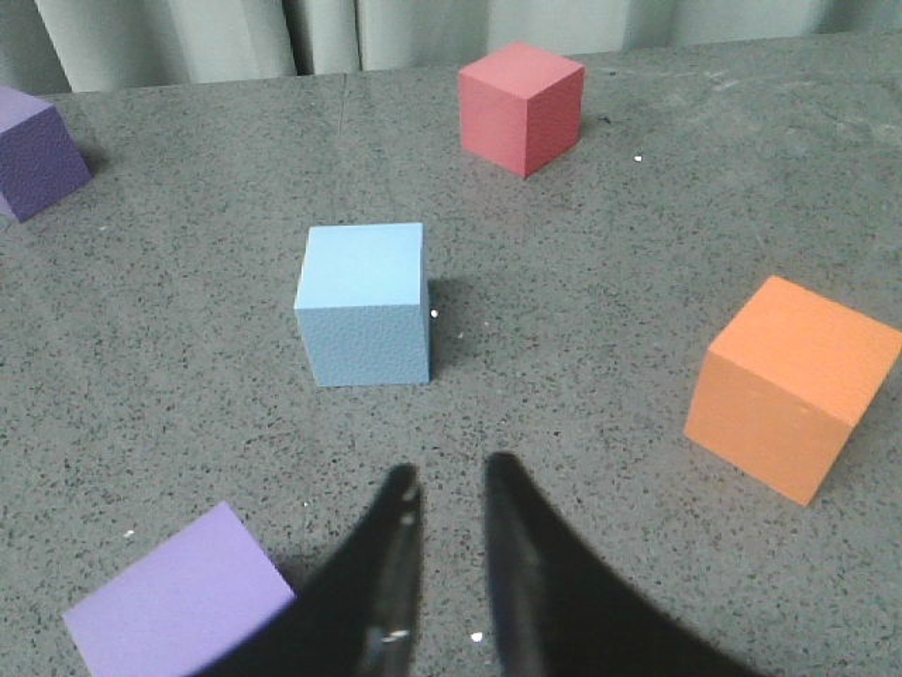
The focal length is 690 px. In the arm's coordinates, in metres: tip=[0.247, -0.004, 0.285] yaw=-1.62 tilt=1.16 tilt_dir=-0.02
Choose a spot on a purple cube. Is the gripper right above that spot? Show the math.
Purple cube: pixel (189, 600)
Where the gripper would land: below the image
Offset right in the image ≈ -0.097 m
Offset up in the image ≈ 0.040 m
Image right, in the arm's axes = (cos(yaw), sin(yaw)) = (cos(-1.62), sin(-1.62)) = (-0.049, -0.999)
Image up, in the arm's axes = (-sin(yaw), cos(yaw)) = (0.999, -0.049)
Move = offset right · image right + offset up · image up = -0.097 · (-0.049, -0.999) + 0.040 · (0.999, -0.049) = (0.045, 0.095) m
New position = tip + move = (0.247, -0.004) + (0.045, 0.095) = (0.292, 0.091) m
Length of the move = √(0.045² + 0.095²) = 0.105 m
Lined up (within 0.02 m)? 0.105 ≥ 0.02, so no
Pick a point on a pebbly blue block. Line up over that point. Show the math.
Pebbly blue block: pixel (361, 302)
Where the gripper would land: below the image
Offset right in the image ≈ -0.053 m
Offset up in the image ≈ 0.178 m
Image right, in the arm's axes = (cos(yaw), sin(yaw)) = (cos(-1.62), sin(-1.62)) = (-0.049, -0.999)
Image up, in the arm's axes = (-sin(yaw), cos(yaw)) = (0.999, -0.049)
Move = offset right · image right + offset up · image up = -0.053 · (-0.049, -0.999) + 0.178 · (0.999, -0.049) = (0.180, 0.044) m
New position = tip + move = (0.247, -0.004) + (0.180, 0.044) = (0.427, 0.040) m
Length of the move = √(0.180² + 0.044²) = 0.185 m
Lined up before moving (within 0.02 m)? 0.185 ≥ 0.02, so no
